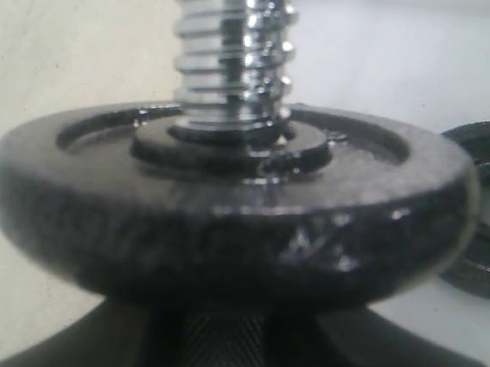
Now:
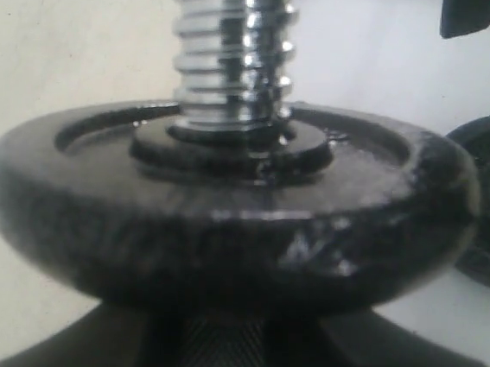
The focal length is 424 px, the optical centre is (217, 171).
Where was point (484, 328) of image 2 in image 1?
[465, 334]
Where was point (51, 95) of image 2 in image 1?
[36, 105]
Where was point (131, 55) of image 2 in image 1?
[117, 65]
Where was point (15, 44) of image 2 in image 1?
[1, 54]
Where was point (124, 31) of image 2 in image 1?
[110, 41]
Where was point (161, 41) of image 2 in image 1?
[146, 51]
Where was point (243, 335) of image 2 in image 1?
moved
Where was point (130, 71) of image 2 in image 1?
[115, 81]
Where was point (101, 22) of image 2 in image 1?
[87, 32]
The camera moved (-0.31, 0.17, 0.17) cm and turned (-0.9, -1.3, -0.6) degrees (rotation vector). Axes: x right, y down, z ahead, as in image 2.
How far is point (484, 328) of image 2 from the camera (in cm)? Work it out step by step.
In image 1: (465, 334)
Lens distortion: small
Corrected for the turn = (465, 334) rotated by (0.9, 1.3, 0.6) degrees = (475, 331)
Shift in x = 475 − 484 = -9 px, too small to triangulate
Depth ≈ 20.1 cm
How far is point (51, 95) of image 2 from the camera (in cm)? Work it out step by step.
In image 1: (36, 105)
Lens distortion: small
Corrected for the turn = (36, 105) rotated by (0.9, 1.3, 0.6) degrees = (48, 97)
Shift in x = 48 − 51 = -3 px, too small to triangulate
Depth ≈ 36.4 cm
